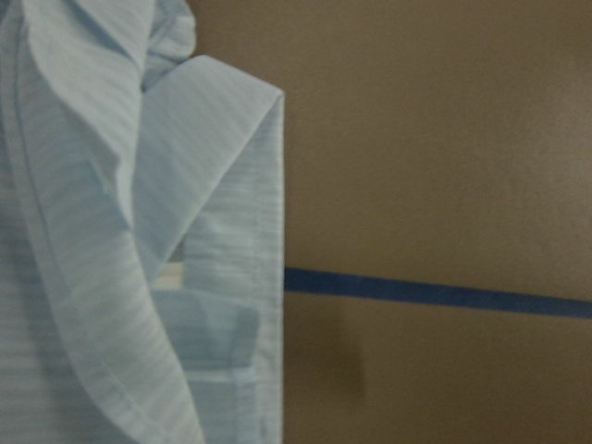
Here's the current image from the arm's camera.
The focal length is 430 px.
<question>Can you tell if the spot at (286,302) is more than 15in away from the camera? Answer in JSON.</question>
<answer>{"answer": false}</answer>
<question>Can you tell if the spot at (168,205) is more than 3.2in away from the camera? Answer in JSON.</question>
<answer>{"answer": true}</answer>
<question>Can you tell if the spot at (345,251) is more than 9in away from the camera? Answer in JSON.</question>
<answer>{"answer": false}</answer>
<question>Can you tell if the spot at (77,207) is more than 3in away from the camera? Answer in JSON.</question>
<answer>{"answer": true}</answer>
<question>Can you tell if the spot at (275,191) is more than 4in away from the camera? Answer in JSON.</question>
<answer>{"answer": true}</answer>
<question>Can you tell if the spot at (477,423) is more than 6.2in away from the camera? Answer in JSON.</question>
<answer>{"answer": true}</answer>
